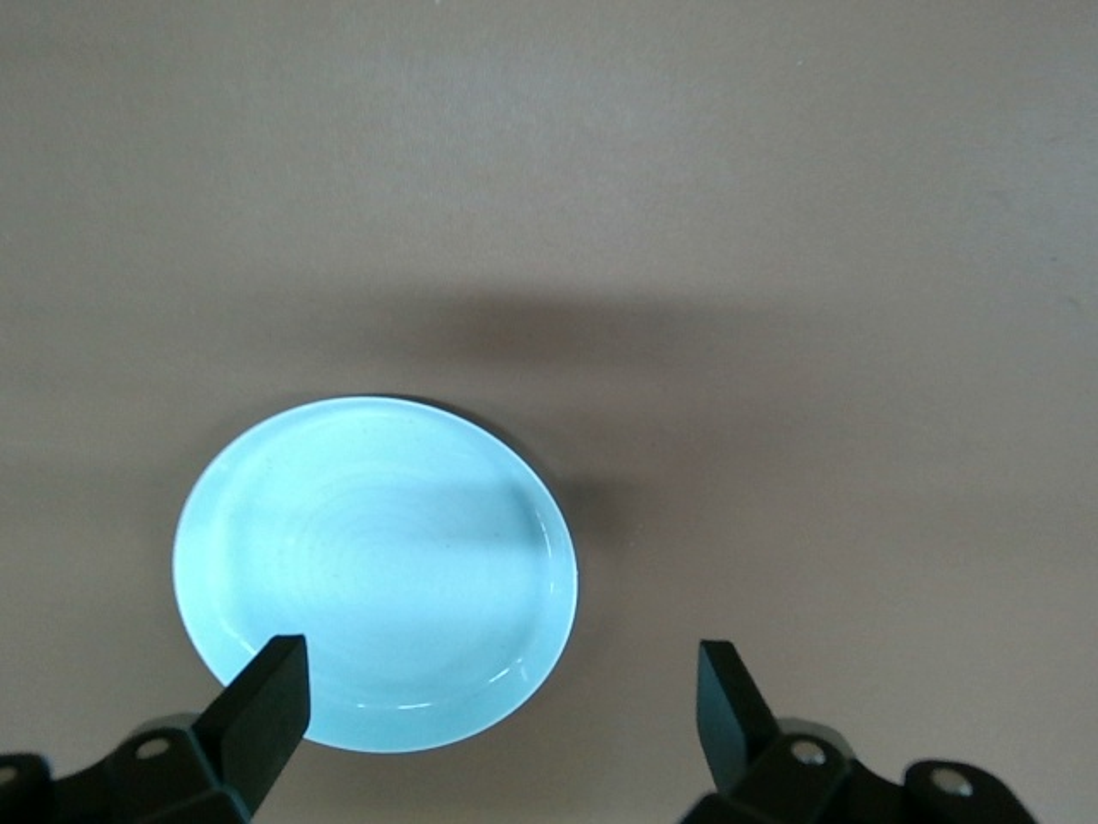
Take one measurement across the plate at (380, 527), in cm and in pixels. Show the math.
Real span ~ 18.6 cm
Opposite edges: (211, 463), (543, 680)
Span in pixels = sqrt((543 - 211)**2 + (680 - 463)**2) = 397 px
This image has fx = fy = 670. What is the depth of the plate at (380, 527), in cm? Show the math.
Distance from the camera = focal length * real span / span in pixels = 670 * 18.6 / 397 = 31.4 cm
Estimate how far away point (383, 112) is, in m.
0.27
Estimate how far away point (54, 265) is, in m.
0.28
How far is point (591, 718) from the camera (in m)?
0.35
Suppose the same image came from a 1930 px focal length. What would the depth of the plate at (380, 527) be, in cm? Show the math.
Distance from the camera = focal length * real span / span in pixels = 1930 * 18.6 / 397 = 90.4 cm
